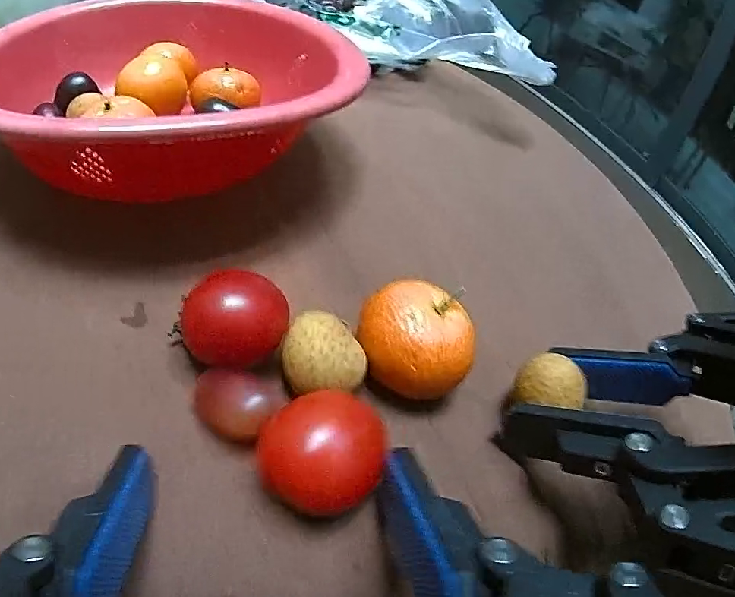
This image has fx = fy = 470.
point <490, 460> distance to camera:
5.9 in
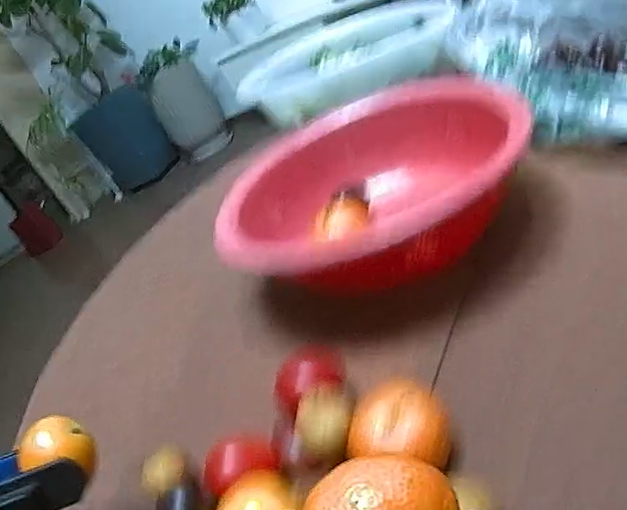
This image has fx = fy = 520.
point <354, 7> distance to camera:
75.4 in
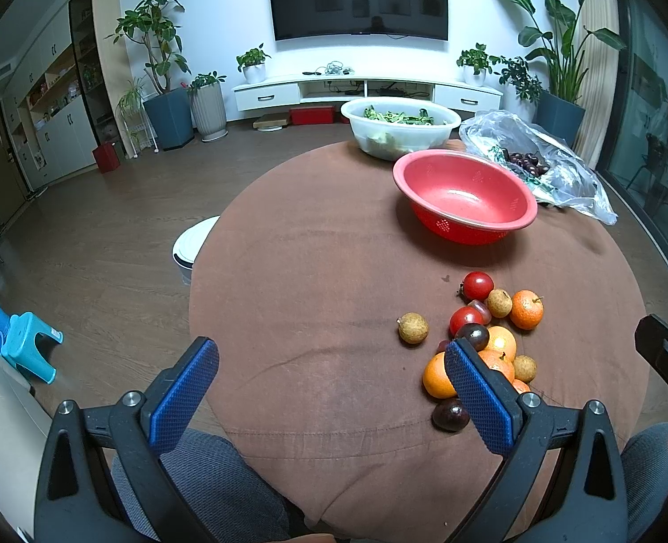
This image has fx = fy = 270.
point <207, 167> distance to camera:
63.8 in
